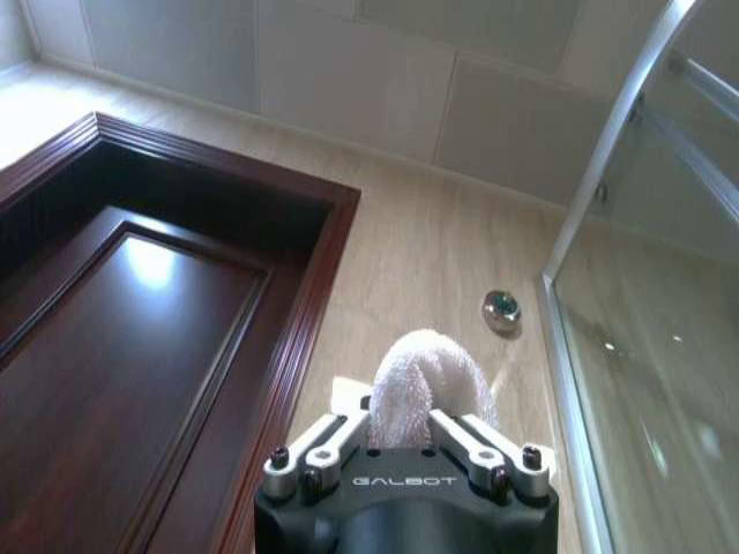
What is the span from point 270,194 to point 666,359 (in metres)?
0.949

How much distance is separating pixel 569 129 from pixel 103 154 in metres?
1.398

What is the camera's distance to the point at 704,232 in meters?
0.585

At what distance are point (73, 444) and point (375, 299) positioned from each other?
62.9 cm

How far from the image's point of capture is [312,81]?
4.031ft

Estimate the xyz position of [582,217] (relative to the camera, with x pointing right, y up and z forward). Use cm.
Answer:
(48.7, 11.1, 87.6)

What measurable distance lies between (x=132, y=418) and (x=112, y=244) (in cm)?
45.7

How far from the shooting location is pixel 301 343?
2.510ft

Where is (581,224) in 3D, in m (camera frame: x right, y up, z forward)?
(0.489, 0.100, 0.885)

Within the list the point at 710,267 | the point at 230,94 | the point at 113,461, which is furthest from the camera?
the point at 230,94

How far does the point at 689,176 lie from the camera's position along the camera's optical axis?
2.021ft

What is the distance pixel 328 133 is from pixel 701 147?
1.009 m

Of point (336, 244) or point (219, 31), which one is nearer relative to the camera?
point (336, 244)

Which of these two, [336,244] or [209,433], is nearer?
[209,433]

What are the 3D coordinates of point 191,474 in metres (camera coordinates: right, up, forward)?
(-0.344, -0.273, 0.698)

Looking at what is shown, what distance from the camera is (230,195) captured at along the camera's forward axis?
1.094 m

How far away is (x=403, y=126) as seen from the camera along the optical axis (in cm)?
124.7

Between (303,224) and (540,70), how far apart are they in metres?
0.766

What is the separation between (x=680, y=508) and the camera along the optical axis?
21.37 inches

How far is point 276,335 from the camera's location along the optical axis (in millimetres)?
920

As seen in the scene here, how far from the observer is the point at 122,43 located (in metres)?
1.269

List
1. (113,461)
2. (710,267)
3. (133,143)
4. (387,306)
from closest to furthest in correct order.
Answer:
(710,267), (113,461), (387,306), (133,143)

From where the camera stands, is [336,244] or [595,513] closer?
[595,513]
